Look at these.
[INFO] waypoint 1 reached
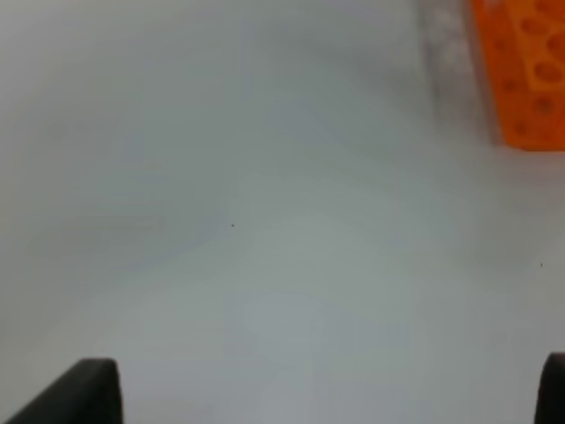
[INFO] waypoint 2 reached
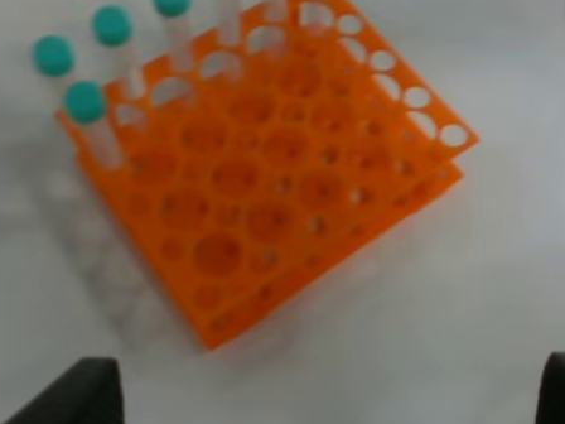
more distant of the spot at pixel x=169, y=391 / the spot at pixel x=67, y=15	spot at pixel x=67, y=15
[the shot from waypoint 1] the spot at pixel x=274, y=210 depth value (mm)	430
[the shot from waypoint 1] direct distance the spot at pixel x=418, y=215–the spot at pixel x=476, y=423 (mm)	121
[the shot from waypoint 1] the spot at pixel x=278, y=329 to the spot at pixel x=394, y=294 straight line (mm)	65
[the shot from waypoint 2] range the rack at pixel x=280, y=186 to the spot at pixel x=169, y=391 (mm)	137
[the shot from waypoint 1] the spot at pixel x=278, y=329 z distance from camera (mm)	389
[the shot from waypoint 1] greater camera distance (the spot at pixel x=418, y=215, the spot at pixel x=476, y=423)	spot at pixel x=418, y=215
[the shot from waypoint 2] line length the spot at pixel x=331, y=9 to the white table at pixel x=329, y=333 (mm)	222
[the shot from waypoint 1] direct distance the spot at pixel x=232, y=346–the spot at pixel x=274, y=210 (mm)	85
